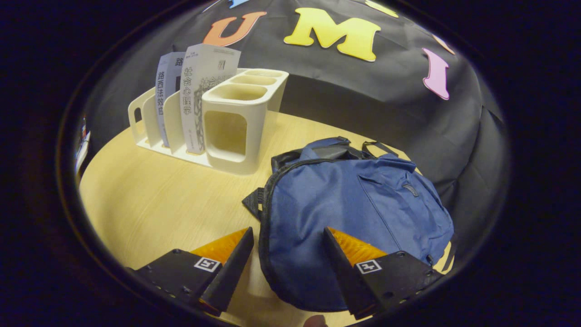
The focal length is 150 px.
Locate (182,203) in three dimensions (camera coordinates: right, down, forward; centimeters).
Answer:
(-18.2, 5.1, 20.7)

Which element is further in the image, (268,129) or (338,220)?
(268,129)

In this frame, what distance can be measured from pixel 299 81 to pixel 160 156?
1.849 ft

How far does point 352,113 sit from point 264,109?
0.477 metres

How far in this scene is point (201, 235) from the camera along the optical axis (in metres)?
0.176

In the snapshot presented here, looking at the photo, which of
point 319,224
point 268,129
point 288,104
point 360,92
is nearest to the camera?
point 319,224

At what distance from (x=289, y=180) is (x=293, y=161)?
60mm

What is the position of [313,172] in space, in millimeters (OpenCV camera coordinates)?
(43, -10, 245)

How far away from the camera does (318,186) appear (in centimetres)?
22.6

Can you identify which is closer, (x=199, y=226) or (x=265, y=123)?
(x=199, y=226)

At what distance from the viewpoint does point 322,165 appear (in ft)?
0.847

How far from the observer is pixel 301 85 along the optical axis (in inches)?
19.27

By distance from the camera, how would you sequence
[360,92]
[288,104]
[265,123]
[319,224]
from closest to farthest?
[319,224]
[265,123]
[360,92]
[288,104]

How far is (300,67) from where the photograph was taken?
0.439 m

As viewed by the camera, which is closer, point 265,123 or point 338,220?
point 338,220

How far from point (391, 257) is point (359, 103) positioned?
2.003 feet

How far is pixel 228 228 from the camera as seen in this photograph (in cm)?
19.5

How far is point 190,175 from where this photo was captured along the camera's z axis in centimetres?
25.8

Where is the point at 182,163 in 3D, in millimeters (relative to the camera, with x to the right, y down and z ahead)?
(-244, -37, 281)

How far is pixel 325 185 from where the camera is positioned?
229 millimetres

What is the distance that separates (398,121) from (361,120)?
0.594 feet

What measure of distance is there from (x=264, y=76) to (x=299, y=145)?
9.20 inches

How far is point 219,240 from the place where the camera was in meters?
0.112
